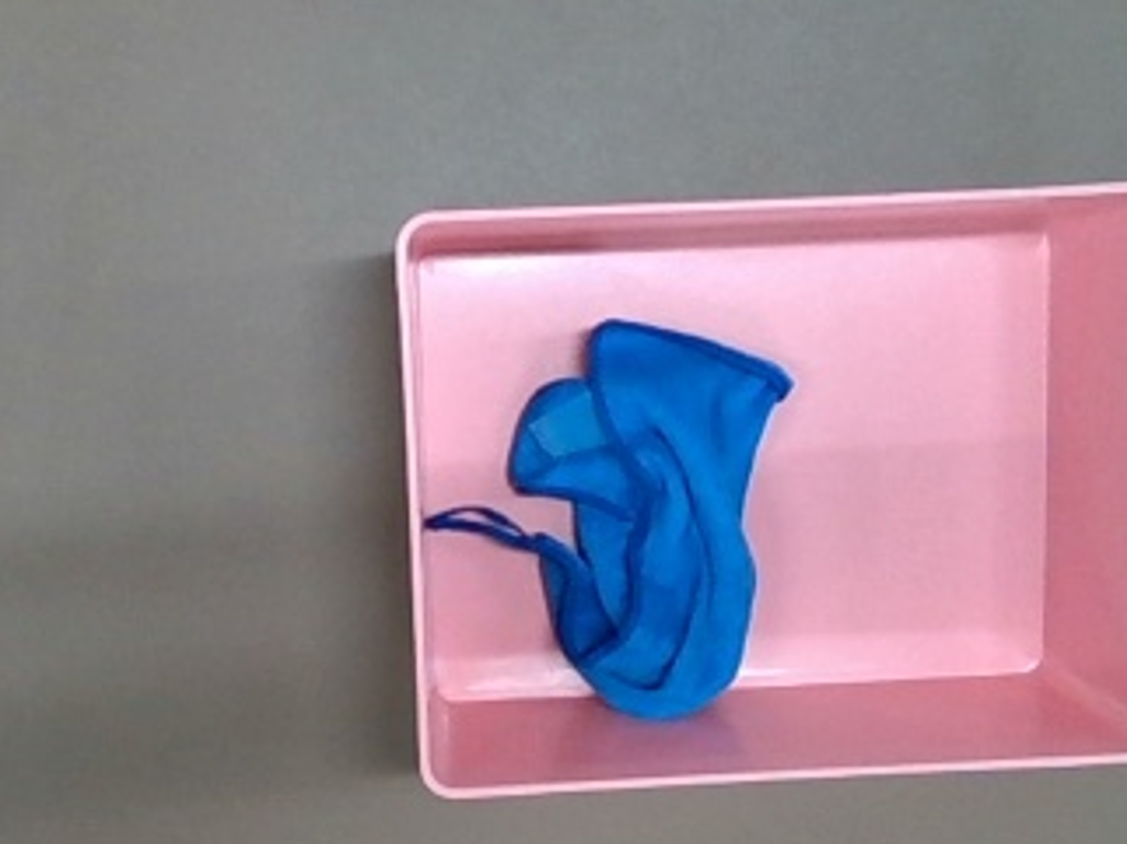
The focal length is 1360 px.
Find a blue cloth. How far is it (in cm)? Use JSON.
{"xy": [642, 439], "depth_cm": 62.0}
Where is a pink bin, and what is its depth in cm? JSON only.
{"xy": [978, 453], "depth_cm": 65.2}
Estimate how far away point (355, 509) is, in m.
0.651
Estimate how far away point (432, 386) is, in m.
0.646
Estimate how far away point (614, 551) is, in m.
0.638
